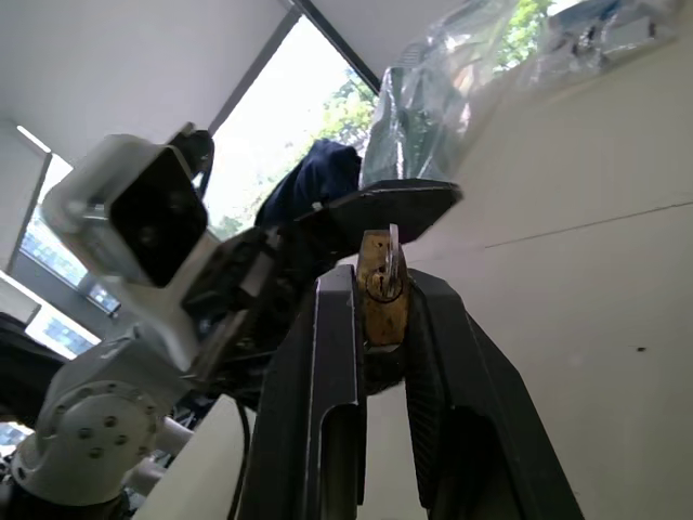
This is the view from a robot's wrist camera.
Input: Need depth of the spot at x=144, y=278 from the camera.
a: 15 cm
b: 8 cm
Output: a
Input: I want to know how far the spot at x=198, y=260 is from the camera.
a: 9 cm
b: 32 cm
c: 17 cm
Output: c
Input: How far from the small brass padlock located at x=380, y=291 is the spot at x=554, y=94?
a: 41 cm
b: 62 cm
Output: a
